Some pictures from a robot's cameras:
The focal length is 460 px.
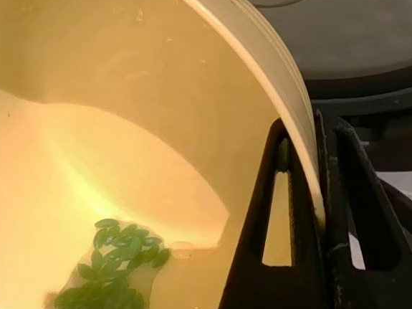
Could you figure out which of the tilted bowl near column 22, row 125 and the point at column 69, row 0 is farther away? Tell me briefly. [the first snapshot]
The farther one is the tilted bowl near column 22, row 125.
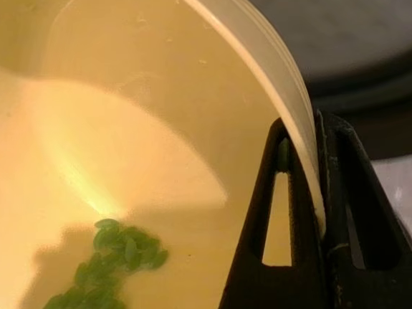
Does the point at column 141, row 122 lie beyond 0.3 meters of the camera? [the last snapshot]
no
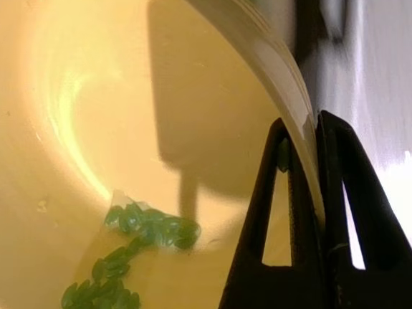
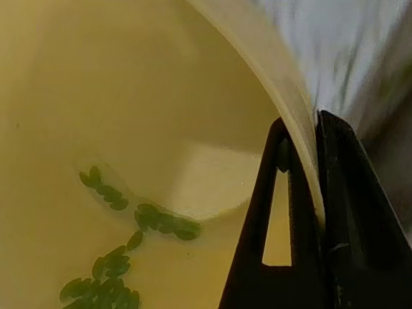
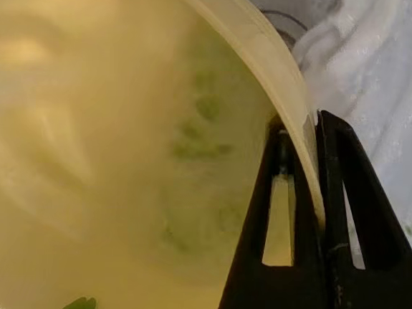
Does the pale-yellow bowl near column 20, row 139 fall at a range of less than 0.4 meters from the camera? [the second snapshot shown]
yes
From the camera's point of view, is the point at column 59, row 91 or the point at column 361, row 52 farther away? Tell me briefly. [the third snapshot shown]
The farther one is the point at column 361, row 52.
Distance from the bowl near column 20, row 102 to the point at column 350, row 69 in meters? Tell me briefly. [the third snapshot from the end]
Just about 0.28 meters.
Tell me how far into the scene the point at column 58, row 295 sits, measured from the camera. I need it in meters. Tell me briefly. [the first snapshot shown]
The depth is 0.19 meters.
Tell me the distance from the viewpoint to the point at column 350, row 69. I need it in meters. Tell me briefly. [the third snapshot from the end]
That's 0.38 meters.
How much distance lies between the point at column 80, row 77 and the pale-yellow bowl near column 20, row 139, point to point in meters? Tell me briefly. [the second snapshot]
Estimated: 0.04 meters.
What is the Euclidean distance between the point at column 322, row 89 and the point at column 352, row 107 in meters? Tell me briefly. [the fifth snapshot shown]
Straight line: 0.03 meters.
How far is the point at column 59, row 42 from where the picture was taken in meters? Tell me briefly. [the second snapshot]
0.18 meters or so.
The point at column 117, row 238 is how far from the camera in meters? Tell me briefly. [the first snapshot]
It's 0.20 meters away.
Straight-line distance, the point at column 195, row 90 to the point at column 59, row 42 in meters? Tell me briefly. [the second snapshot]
0.05 meters or so.
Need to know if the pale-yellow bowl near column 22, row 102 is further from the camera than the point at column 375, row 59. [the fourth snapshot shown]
no
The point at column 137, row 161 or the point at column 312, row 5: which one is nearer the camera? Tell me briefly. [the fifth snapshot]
It's the point at column 137, row 161.
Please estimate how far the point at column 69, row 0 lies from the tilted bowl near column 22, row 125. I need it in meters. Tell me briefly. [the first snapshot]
Just about 0.06 meters.
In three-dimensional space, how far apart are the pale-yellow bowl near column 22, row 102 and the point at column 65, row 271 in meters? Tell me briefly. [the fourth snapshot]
About 0.07 meters apart.
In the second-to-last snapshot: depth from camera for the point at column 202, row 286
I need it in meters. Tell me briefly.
Approximately 0.18 meters.
